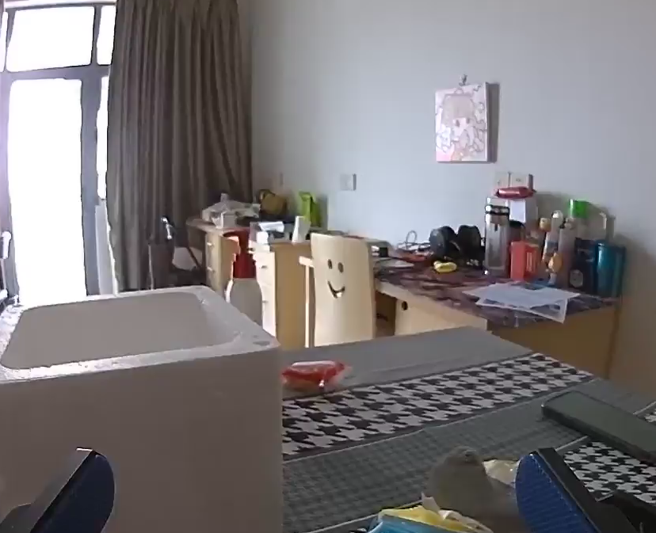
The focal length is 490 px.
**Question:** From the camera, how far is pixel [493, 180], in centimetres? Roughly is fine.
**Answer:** About 167 centimetres.

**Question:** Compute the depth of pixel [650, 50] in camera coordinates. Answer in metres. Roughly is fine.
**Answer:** Pixel [650, 50] sits about 1.05 metres away.

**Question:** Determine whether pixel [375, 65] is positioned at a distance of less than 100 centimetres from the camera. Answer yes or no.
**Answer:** No.

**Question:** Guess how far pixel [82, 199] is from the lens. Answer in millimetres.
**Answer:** It's 3560 millimetres away.

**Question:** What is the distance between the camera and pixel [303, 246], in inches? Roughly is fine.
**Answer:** Around 81 inches.

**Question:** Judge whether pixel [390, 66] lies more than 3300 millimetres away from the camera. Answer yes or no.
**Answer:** No.

